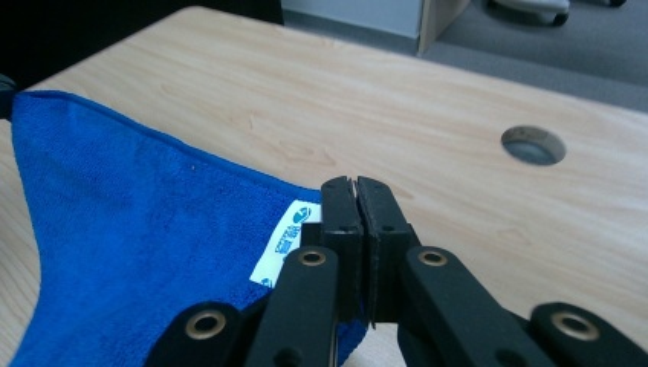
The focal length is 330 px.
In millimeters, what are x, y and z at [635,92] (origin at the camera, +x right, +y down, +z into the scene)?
(1096, -318, 1162)

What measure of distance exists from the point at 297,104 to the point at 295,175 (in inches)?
3.93

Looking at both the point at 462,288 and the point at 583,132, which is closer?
the point at 462,288

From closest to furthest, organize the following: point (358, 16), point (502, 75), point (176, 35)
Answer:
point (176, 35), point (502, 75), point (358, 16)

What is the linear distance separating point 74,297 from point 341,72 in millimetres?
323

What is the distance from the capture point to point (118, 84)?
0.411 m

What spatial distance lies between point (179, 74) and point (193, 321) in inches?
16.60

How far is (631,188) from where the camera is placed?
243 mm

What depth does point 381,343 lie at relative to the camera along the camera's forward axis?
192mm

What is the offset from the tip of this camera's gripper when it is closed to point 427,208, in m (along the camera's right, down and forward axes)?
(0.069, 0.013, 0.136)

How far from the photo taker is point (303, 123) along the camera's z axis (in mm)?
328

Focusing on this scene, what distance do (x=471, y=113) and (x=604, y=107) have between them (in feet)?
0.388

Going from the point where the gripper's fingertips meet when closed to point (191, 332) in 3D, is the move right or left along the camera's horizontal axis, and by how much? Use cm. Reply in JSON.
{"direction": "left", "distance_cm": 3.0}

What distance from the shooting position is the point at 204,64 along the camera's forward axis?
421mm

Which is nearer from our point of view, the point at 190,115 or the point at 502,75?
the point at 190,115

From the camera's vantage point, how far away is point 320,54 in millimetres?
411

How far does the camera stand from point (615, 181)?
9.81 inches

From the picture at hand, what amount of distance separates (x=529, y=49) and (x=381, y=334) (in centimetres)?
160.3

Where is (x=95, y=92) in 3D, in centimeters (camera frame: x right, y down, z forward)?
(-27.9, -11.1, 40.4)

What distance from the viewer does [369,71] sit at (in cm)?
37.7

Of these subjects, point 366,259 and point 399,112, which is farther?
point 399,112

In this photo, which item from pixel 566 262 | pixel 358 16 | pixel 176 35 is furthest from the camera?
pixel 358 16

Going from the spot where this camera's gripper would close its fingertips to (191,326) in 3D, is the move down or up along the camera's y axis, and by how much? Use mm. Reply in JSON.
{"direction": "down", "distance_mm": 17}

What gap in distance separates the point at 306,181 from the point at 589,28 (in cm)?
180.2

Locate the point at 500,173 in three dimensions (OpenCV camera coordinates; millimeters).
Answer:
(141, -8, 264)

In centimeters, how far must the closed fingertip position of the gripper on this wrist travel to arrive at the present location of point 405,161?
18.2

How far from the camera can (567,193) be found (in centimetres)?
24.6
